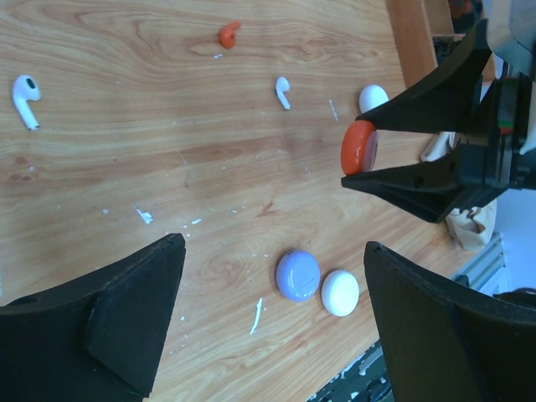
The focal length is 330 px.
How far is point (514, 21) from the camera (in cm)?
12.2
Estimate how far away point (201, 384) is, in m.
0.267
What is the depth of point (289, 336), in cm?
32.8
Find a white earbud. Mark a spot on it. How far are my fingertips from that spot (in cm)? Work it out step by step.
Where the fingertips would meet: pixel (271, 244), depth ~ 14.9 cm
White earbud: pixel (27, 90), depth ~ 20.1 cm
Ahead = object depth - fingertip depth = 20.1 - 14.9 = 5.2 cm
Right of the fingertips ~ -15.2 cm
Down from the fingertips ~ -8.9 cm
Straight-line distance = sqrt(ahead**2 + right**2 + down**2) = sqrt(5.2**2 + (-15.2)**2 + (-8.9)**2) = 18.4 cm
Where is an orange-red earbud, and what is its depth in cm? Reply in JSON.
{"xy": [228, 35], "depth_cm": 29.3}
